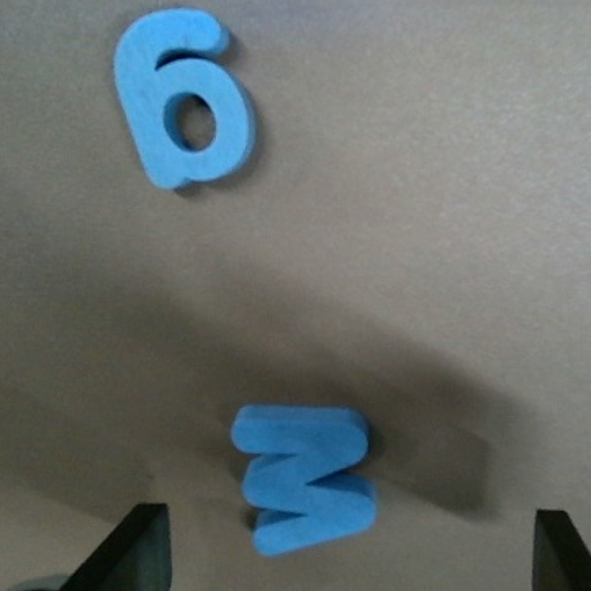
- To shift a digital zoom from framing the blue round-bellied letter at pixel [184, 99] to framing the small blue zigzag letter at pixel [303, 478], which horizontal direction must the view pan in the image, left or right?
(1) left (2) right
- (2) right
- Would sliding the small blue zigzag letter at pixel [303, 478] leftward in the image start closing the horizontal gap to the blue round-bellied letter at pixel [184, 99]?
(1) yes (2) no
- (1) yes
